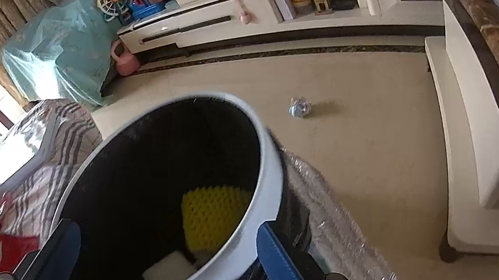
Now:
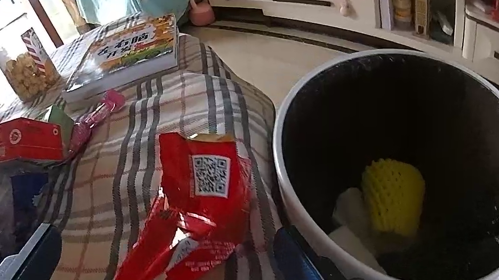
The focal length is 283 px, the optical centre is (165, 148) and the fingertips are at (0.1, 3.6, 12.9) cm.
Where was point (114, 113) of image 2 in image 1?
[8, 209]
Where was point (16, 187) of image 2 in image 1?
out of view
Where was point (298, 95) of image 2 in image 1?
[82, 177]
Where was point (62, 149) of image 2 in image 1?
out of view
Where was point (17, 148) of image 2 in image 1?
out of view
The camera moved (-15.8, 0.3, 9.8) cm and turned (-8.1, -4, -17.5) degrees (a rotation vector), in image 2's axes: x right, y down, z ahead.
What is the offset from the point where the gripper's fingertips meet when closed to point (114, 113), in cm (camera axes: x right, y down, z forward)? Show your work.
In image 1: (8, 209)
Lens distortion: too large to triangulate
Depth by eye ~ 28.3 cm
Right of the camera ~ -5.3 cm
Down from the camera ~ -3.6 cm
From the fingertips = (right, down, depth) - fingertips = (-5.3, -3.6, 28.3) - (0.1, 3.6, 12.9) = (-5.4, -7.2, 15.4) cm
Would closing now pinch that exact spot? no
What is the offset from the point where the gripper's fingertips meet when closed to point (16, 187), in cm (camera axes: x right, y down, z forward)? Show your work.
In image 1: out of view, so can't triangulate
Depth by eye ~ 20.4 cm
Right of the camera ~ -12.0 cm
Down from the camera ~ 3.2 cm
From the fingertips = (right, down, depth) - fingertips = (-12.0, 3.2, 20.4) - (0.1, 3.6, 12.9) = (-12.1, -0.4, 7.5) cm
Would closing now pinch that exact spot? no
